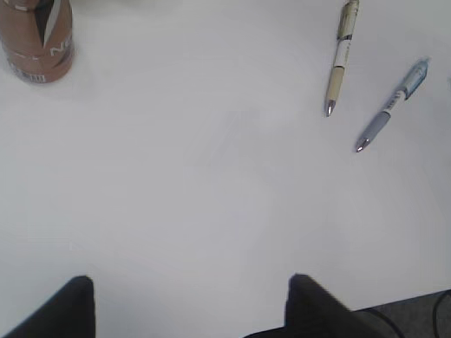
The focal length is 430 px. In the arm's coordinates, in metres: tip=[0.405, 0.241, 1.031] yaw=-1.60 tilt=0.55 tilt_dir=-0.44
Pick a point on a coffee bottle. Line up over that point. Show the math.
Coffee bottle: at (35, 28)
Going straight down, the gripper lands at: (116, 267)
Error right in the picture ≈ -0.066 m
Error up in the picture ≈ 0.166 m
Picture right, in the arm's axes = (cos(yaw), sin(yaw)) = (cos(-1.60), sin(-1.60)) = (-0.029, -1.000)
Picture up, in the arm's axes = (-sin(yaw), cos(yaw)) = (1.000, -0.029)
Move = error right * picture right + error up * picture up = -0.066 * (-0.029, -1.000) + 0.166 * (1.000, -0.029) = (0.168, 0.061) m
Goal = tip + move = (0.405, 0.241) + (0.168, 0.061) = (0.573, 0.302) m
Distance to move = sqrt(0.168^2 + 0.061^2) = 0.179 m
Lined up to begin with (within 0.02 m)? 0.179 >= 0.02, so no
